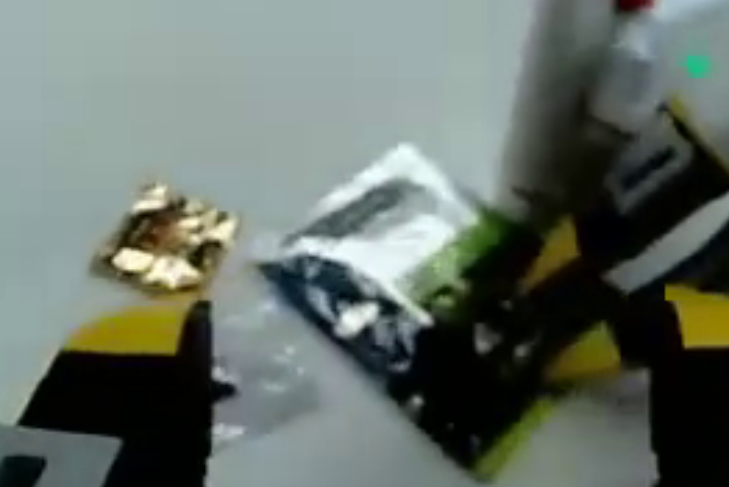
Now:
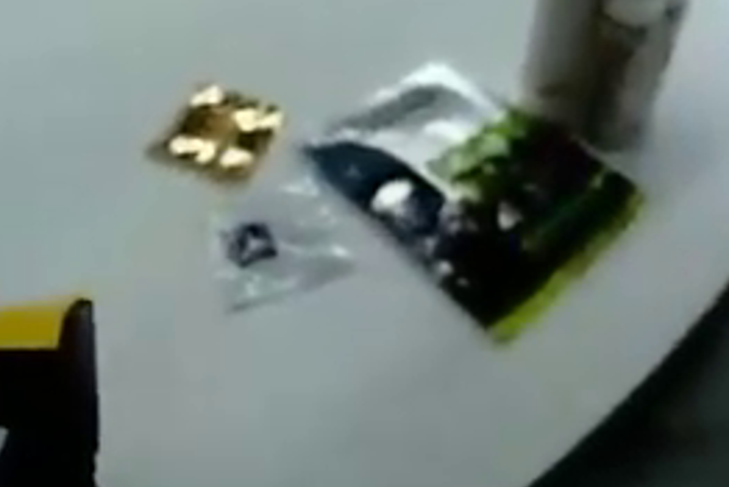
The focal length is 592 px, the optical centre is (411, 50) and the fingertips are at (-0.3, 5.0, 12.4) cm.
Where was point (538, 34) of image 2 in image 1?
[516, 126]
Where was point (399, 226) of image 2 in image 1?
[367, 355]
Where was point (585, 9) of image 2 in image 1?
[569, 108]
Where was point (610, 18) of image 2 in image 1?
[596, 119]
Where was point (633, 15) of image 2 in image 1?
[620, 117]
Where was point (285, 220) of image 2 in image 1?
[242, 351]
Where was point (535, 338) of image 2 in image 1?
[516, 475]
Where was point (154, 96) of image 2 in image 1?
[100, 196]
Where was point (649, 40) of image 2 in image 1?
[637, 142]
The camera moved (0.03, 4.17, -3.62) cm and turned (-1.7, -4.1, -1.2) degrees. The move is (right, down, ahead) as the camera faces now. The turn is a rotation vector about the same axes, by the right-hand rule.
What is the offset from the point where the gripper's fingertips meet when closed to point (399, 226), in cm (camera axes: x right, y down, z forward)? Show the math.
Same point in image 1: (367, 355)
Lens distortion: too large to triangulate
Depth: about 27.1 cm
Right of the camera: about -0.6 cm
Down from the camera: about 8.3 cm
From the fingertips = (right, down, depth) - fingertips = (-0.6, 8.3, 27.1) - (-0.3, 5.0, 12.4) = (-0.3, 3.3, 14.7) cm
Is that point where the fingertips would close? no
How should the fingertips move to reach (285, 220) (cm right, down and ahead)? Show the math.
Same point in image 1: (242, 351)
Lens distortion: too large to triangulate
Depth: about 27.3 cm
Right of the camera: about -6.1 cm
Down from the camera: about 8.2 cm
From the fingertips = (right, down, depth) - fingertips = (-6.1, 8.2, 27.3) - (-0.3, 5.0, 12.4) = (-5.8, 3.2, 14.9) cm
Is that point where the fingertips would close? no
